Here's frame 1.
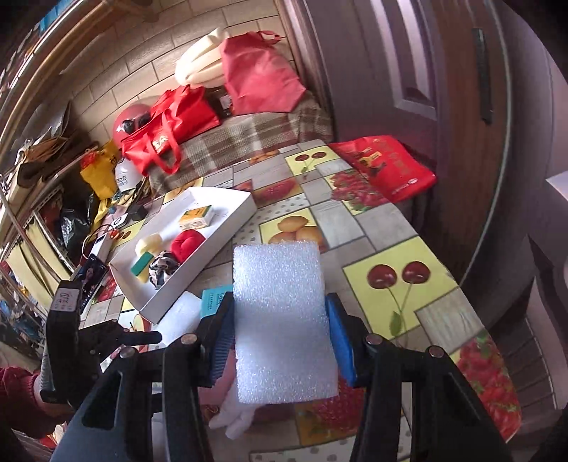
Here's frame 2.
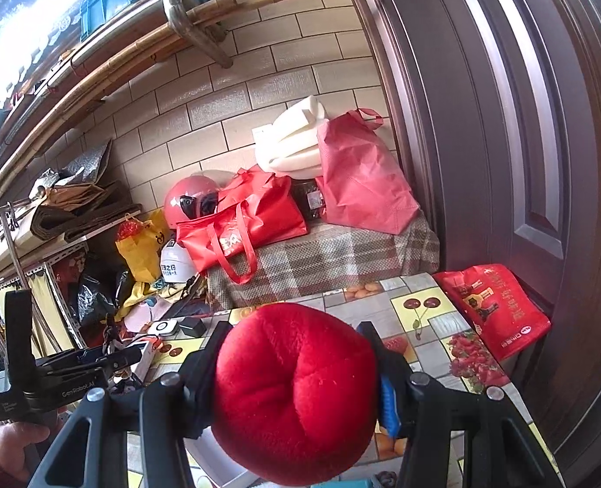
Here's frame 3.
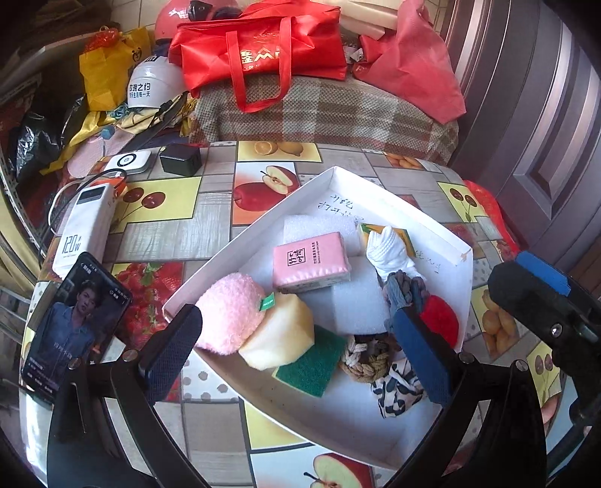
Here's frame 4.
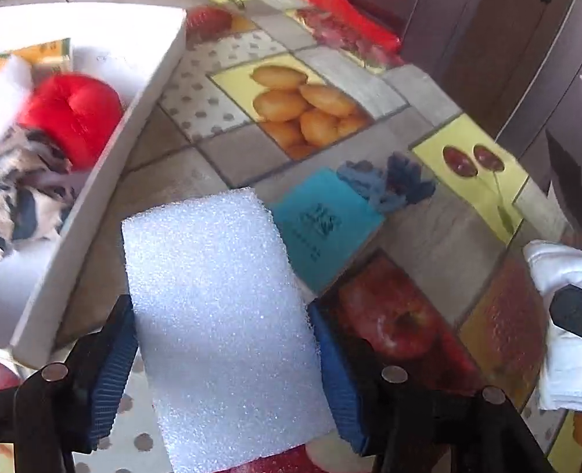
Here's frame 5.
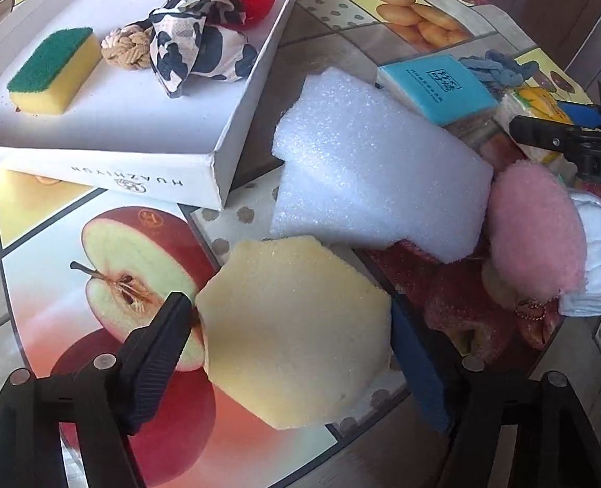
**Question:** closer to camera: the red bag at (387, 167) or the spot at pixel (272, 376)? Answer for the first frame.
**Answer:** The nearer one is the spot at pixel (272, 376).

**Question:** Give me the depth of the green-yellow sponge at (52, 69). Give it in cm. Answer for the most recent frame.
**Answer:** 11.8 centimetres, roughly.

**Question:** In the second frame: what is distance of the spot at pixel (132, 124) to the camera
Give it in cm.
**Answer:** The depth is 97.0 centimetres.

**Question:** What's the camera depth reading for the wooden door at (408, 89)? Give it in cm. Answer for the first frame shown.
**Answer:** It's 42.8 centimetres away.

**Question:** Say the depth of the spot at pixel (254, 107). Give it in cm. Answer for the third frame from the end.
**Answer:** 43.6 centimetres, roughly.

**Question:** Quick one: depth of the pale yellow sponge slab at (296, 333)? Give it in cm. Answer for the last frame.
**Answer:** That's 9.7 centimetres.

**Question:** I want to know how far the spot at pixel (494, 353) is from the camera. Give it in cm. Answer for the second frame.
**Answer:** Its depth is about 46.2 centimetres.

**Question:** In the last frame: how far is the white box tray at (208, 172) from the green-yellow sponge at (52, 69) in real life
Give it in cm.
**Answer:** Around 13.1 centimetres, point to point.

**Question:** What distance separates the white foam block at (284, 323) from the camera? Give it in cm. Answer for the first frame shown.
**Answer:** The camera is 10.8 centimetres from the white foam block at (284, 323).

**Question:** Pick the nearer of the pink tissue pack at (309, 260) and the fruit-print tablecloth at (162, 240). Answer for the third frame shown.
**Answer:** It looks like the pink tissue pack is nearer.

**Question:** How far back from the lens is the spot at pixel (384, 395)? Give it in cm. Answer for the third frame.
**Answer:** Somewhere near 15.2 centimetres.

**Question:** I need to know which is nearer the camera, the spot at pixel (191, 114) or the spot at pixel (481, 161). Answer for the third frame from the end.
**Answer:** the spot at pixel (191, 114)

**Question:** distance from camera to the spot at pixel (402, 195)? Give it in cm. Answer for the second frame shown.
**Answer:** Roughly 65.2 centimetres.

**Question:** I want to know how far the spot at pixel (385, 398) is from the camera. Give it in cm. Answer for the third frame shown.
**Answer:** It's about 14.8 centimetres away.

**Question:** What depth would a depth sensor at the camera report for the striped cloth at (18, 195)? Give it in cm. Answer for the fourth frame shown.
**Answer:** The depth is 12.8 centimetres.

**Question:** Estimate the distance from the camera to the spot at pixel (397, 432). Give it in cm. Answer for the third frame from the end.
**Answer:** That's 14.8 centimetres.

